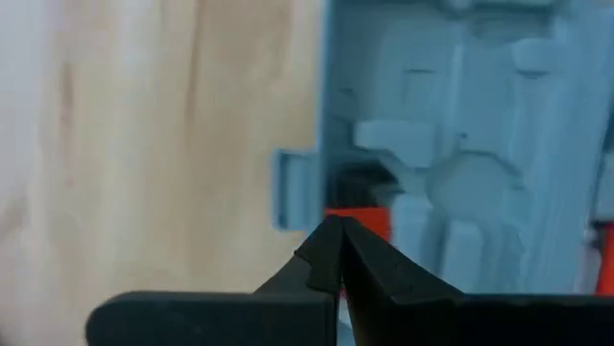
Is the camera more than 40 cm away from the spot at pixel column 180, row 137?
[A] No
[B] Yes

A

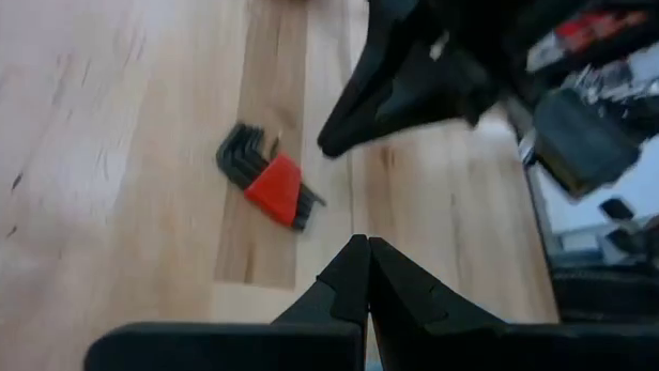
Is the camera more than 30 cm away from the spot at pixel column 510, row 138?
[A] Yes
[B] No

A

